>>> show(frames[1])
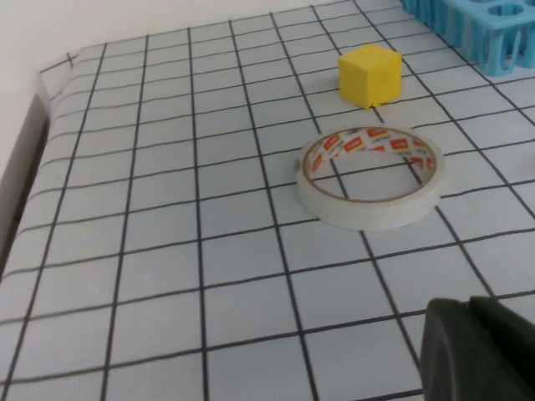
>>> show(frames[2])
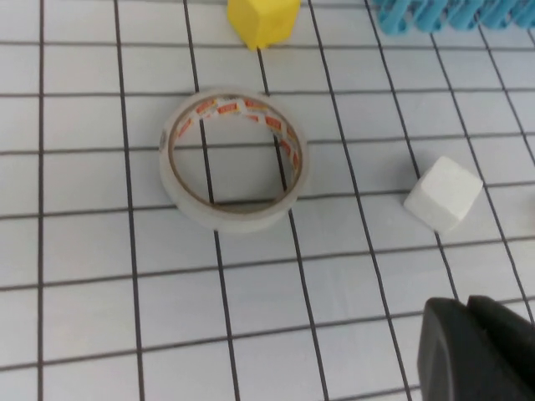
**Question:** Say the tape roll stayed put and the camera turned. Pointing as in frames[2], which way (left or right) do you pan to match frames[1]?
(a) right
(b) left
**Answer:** (b) left

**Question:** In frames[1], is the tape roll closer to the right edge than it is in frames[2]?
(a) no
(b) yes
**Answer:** (b) yes

